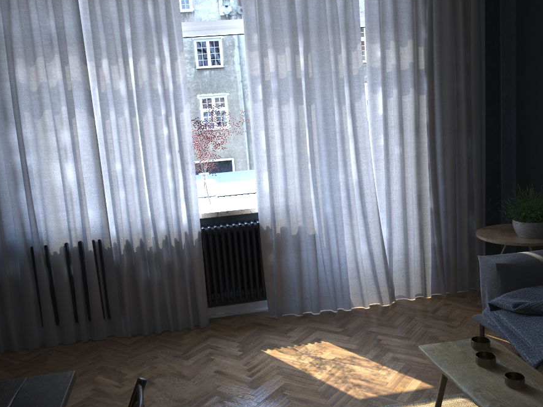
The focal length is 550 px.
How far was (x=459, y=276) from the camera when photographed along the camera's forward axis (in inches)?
173

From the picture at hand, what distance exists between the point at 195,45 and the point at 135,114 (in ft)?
2.64

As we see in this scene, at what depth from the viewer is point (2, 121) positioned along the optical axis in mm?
3609

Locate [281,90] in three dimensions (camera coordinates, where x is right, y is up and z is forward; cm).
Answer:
(7, 81, 389)

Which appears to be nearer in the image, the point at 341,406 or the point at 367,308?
the point at 341,406

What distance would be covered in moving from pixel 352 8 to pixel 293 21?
44 centimetres

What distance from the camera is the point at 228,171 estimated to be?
4.34 meters

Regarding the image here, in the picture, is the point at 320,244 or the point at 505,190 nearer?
the point at 320,244

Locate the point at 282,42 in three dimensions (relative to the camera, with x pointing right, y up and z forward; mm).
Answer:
(77, 1137, 3851)

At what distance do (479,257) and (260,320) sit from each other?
167 centimetres

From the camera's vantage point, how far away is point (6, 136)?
363 cm

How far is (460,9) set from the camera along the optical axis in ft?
13.2

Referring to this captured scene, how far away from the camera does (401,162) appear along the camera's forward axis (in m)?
4.16

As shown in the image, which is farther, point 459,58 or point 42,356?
point 459,58

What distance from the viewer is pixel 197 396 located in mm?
3052

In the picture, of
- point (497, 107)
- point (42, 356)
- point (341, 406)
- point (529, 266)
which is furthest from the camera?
point (497, 107)

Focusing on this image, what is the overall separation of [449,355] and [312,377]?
1209mm

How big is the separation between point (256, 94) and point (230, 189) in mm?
846

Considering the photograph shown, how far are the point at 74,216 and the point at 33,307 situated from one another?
0.71 m

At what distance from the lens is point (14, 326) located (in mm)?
3840

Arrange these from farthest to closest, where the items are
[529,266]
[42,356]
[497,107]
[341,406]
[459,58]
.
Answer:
[497,107]
[459,58]
[42,356]
[529,266]
[341,406]

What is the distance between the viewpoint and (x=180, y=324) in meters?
4.00

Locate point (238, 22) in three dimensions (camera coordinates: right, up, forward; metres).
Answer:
(-0.25, 1.38, 4.16)
